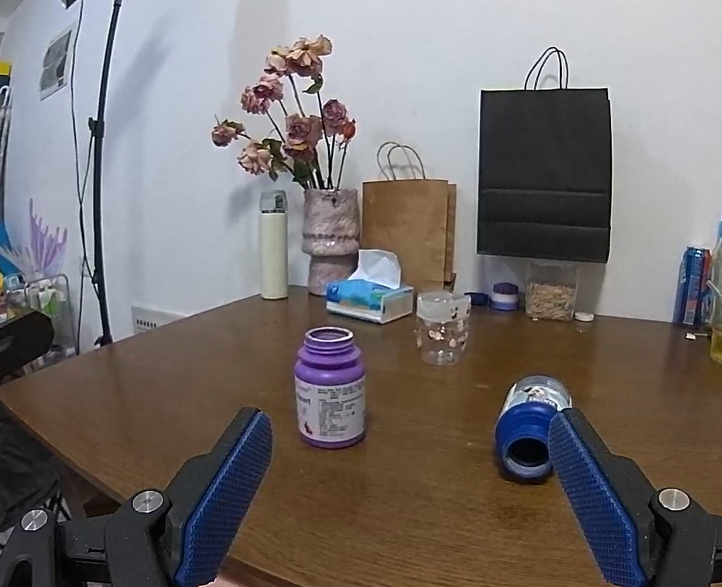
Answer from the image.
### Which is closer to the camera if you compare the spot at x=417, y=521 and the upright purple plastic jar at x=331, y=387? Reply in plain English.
From the camera's viewpoint, the closer of the spot at x=417, y=521 and the upright purple plastic jar at x=331, y=387 is the spot at x=417, y=521.

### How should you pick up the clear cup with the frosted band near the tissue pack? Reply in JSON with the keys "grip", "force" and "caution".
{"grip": "close the jaws around the sides of the cup", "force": "gentle", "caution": "keep it upright and avoid squeezing hard, as it may be breakable"}

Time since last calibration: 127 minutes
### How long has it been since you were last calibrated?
It has been 127 minutes since the last calibration.

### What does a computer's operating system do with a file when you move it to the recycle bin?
It usually keeps the file in a holding area so that it can be restored until the bin is emptied.

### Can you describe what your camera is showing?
Your camera shows a brown wooden table against a white wall, with open jars, a cup, tissues, a vase of flowers and paper bags, and your two blue-padded gripper fingers in the foreground.

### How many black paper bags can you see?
There is one black paper bag.

